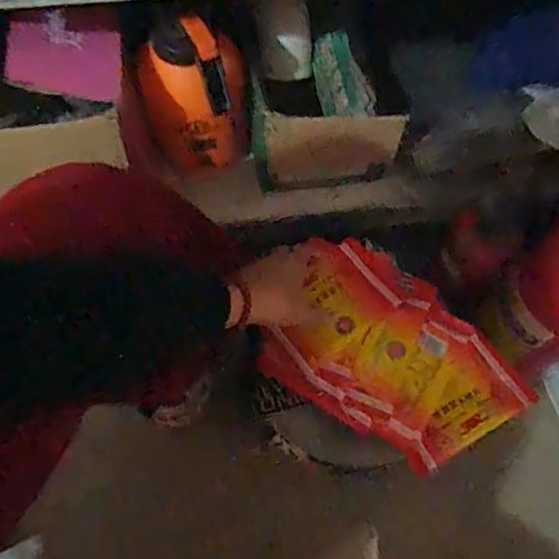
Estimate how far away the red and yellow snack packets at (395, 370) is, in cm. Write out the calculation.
Endpoints: (307, 266), (532, 403)
Actual size ≈ 29.2 cm
Size in pixels = √((532 − 307)² + (403 − 266)²) = 263 px
Focal length ≈ 580 px
Distance from the camera = focal length × actual size / size in pixels = 580 × 29.2 / 263 = 64.4 cm
